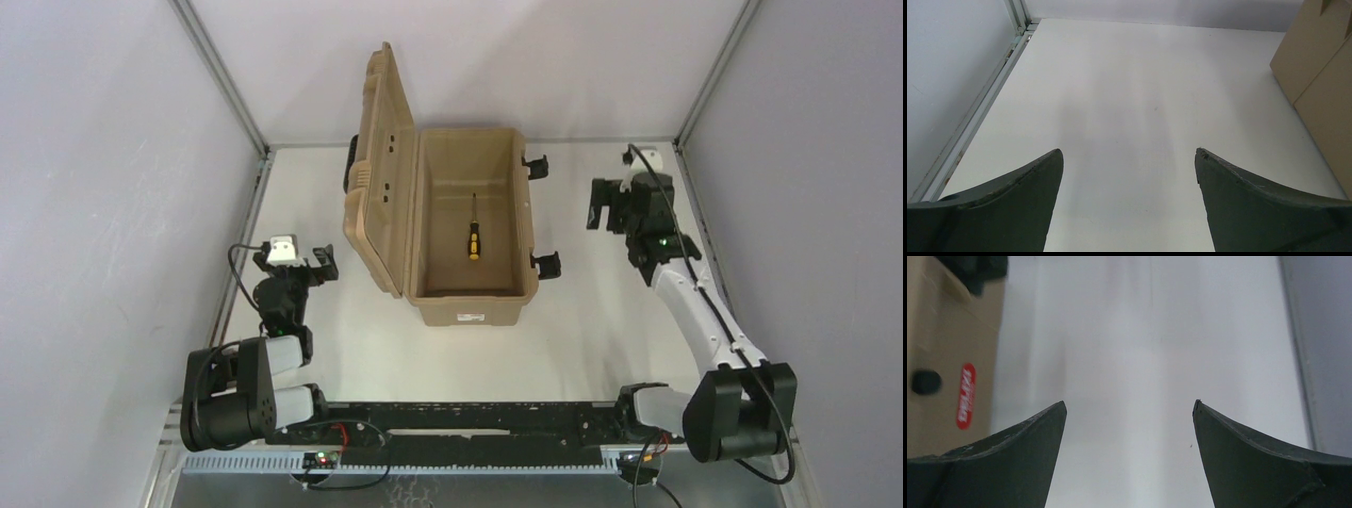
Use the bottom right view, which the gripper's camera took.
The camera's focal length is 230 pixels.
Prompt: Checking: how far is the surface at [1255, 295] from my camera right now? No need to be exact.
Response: 37 cm.

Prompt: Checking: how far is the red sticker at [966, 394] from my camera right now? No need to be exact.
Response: 26 cm.

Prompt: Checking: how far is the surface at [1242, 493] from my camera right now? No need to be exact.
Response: 8 cm.

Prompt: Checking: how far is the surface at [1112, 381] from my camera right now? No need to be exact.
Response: 34 cm.

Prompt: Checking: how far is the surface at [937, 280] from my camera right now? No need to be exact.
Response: 20 cm.

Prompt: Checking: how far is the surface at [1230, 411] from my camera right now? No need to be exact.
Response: 33 cm.

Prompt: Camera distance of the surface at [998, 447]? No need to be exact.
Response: It's 8 cm away.

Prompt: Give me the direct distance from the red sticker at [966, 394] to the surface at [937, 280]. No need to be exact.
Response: My estimate is 12 cm.

